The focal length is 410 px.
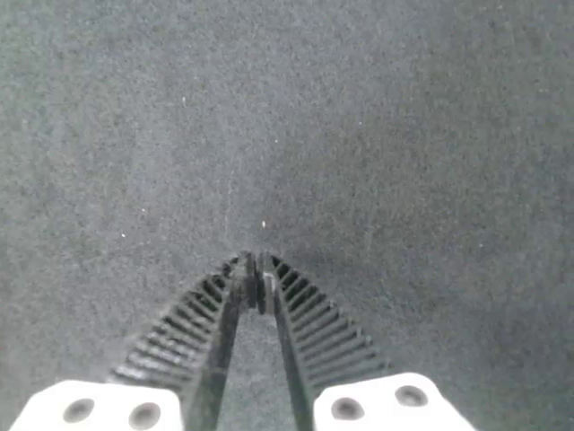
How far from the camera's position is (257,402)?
13.7 cm

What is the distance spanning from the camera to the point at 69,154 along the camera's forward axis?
137 millimetres

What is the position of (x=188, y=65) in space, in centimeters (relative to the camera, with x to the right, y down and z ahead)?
(-3.0, -4.6, 13.2)

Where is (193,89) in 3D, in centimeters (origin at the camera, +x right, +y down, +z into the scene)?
(-2.9, -3.9, 13.2)

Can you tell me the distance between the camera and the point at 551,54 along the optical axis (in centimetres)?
12.2

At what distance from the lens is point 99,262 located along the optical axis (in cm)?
13.9

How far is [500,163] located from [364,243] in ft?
0.16

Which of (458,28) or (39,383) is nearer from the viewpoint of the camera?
(458,28)

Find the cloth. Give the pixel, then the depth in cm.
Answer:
(358, 135), 12.9 cm

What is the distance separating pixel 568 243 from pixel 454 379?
2.18 inches

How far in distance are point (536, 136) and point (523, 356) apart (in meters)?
0.07

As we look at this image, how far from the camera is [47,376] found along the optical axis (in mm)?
144

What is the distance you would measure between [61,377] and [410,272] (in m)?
0.12

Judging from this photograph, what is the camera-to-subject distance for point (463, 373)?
13.2 cm

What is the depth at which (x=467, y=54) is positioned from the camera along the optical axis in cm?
12.4

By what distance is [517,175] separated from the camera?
0.13 m
